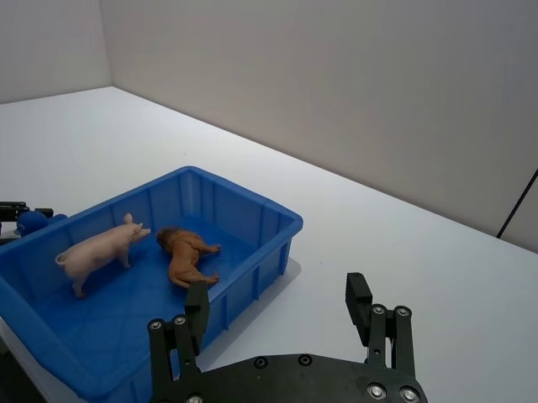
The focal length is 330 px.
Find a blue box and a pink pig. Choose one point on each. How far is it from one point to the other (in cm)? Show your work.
Blue box: at (90, 340), depth ≈ 29.3 cm
Pink pig: at (87, 256), depth ≈ 31.4 cm
Offset across the image ≈ 7.3 cm
Depth offset = 31.4 - 29.3 = 2.1 cm
Straight-line distance = √(offset across the image² + depth offset²) = √(7.3² + 2.1²) = 7.6 cm
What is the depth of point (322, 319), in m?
0.34
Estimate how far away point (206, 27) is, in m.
0.65
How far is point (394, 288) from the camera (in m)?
0.38
